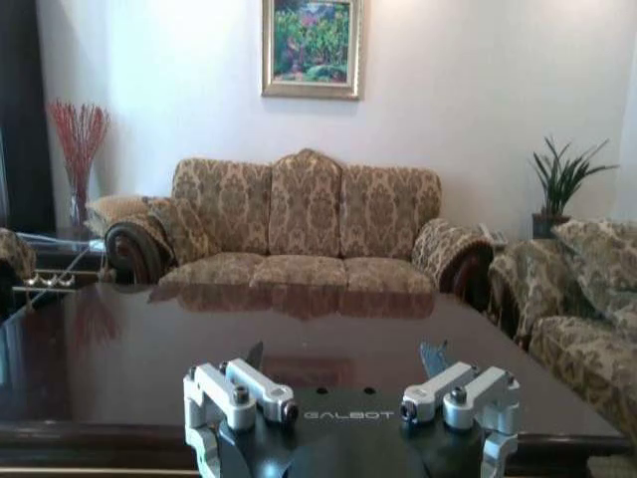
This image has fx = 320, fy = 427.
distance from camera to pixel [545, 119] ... 2712 mm.
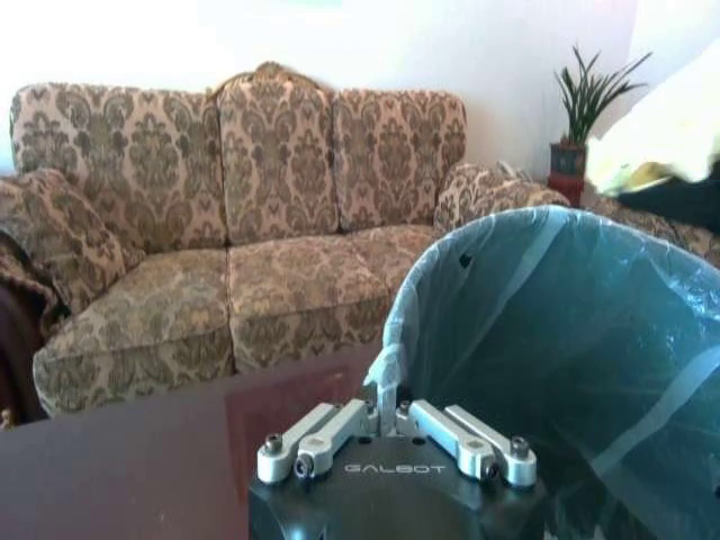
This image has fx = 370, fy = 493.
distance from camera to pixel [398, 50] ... 2136 mm.
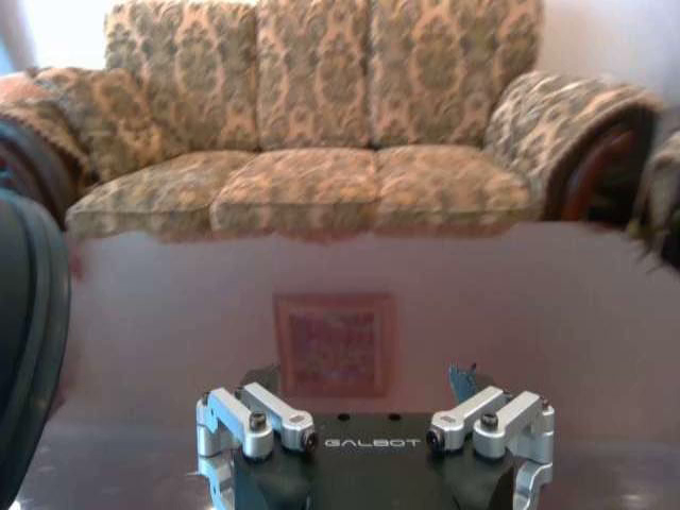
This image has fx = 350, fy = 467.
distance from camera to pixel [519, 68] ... 1556 mm.
